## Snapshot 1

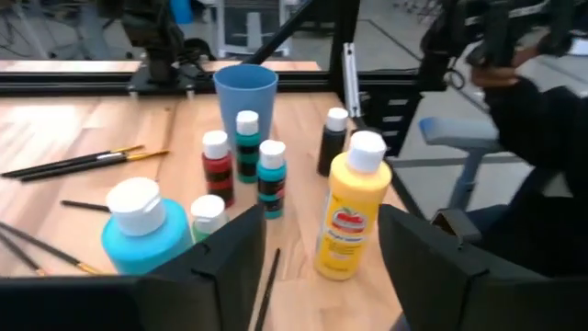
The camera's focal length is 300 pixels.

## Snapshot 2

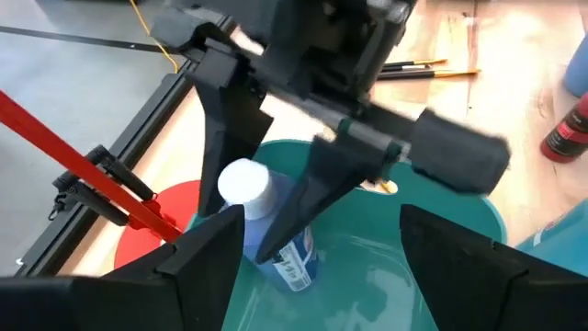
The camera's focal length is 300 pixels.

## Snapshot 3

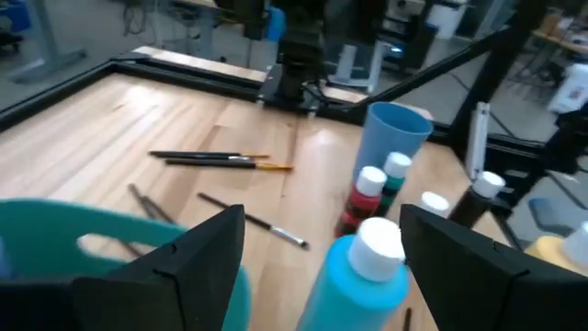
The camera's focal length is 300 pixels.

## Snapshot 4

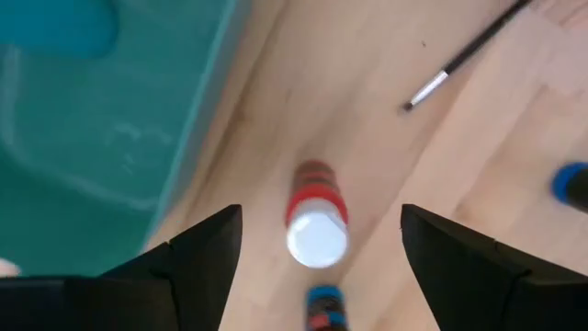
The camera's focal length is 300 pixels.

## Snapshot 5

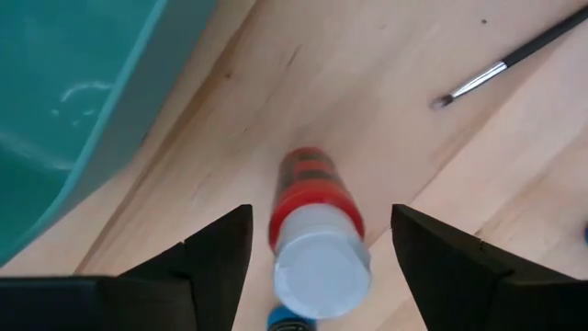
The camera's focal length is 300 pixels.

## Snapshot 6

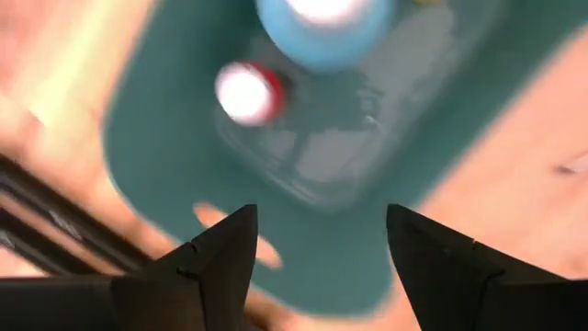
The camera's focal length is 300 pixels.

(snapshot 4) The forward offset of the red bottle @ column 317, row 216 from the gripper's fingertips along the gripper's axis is 1.9 cm.
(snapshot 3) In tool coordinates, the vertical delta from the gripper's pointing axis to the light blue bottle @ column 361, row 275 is 5.3 cm down.
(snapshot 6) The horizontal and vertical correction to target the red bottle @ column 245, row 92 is 3.7 cm to the left and 3.9 cm up.
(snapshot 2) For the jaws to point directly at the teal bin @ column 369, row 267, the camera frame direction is down.
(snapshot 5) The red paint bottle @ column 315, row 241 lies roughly 3.2 cm from the fingertips.
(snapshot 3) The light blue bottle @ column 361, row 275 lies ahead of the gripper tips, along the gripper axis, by 3.3 cm.
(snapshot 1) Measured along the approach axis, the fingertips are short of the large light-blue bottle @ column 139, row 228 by 5.0 cm.
